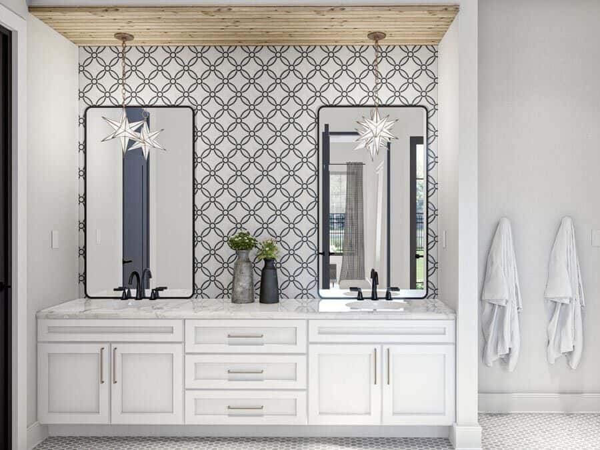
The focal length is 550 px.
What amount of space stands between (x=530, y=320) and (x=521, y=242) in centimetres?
52

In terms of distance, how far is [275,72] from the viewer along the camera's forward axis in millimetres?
3621

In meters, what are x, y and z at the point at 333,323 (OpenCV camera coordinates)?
(0.19, 0.55, 3.06)

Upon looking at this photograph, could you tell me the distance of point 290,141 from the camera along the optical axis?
11.9ft

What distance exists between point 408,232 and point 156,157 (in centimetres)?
174

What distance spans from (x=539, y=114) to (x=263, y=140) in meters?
1.82

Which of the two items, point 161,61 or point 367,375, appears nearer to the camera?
point 367,375

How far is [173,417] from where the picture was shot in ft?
10.2

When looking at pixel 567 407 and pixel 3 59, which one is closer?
pixel 3 59

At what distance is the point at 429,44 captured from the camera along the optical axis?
3507 millimetres

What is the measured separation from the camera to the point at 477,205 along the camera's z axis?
3129mm

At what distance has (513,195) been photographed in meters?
3.52

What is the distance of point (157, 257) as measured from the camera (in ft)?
12.0

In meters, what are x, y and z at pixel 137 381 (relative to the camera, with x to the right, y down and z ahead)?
(-0.92, 0.88, 3.13)

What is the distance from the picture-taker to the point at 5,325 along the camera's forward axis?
2937mm

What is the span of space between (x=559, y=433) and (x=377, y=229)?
1.64m

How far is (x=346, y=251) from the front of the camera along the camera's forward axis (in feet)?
11.8

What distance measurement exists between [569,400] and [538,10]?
257cm

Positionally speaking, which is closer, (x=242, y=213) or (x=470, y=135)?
(x=470, y=135)

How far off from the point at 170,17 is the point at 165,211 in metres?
1.22

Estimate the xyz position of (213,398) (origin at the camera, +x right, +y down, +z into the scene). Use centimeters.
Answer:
(-48, 98, 310)
